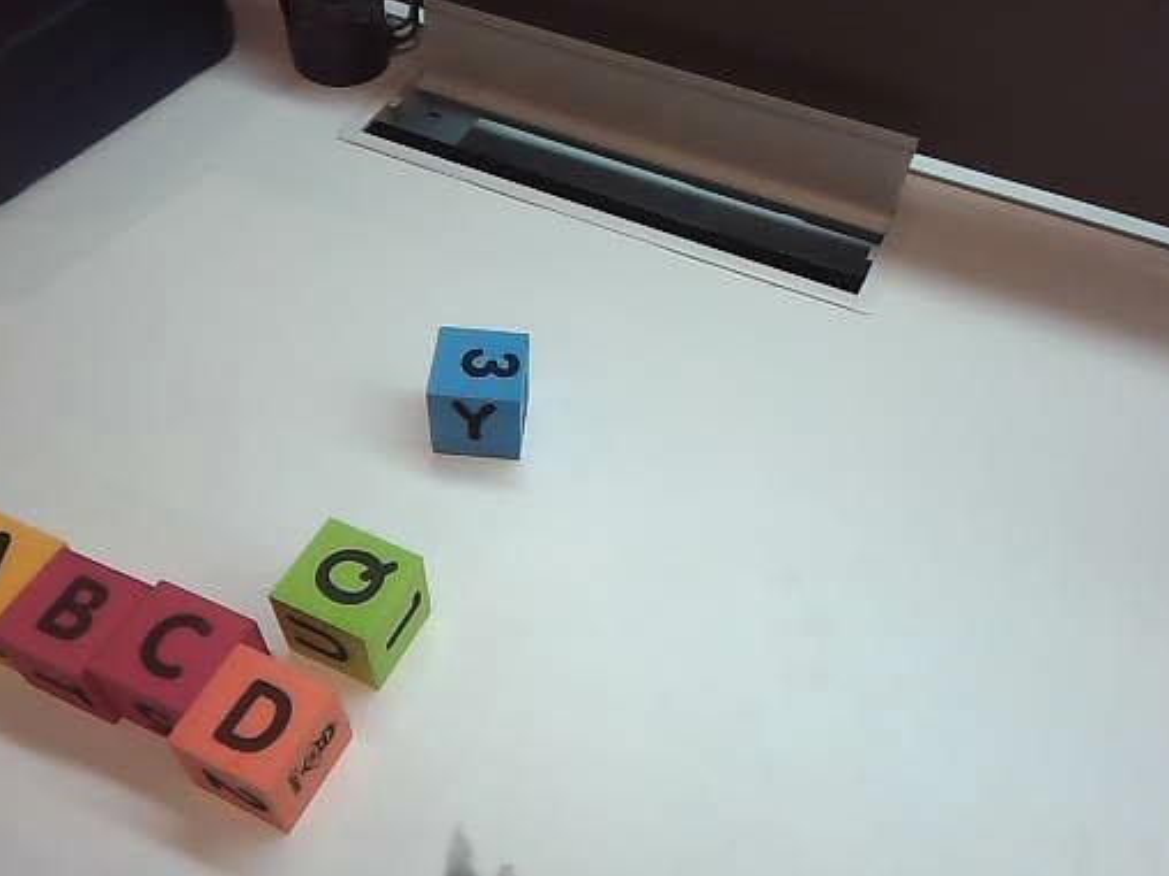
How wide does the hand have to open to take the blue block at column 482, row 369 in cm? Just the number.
5.2
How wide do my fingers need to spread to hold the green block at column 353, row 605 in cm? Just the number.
6.7
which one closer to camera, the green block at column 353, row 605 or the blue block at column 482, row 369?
green block
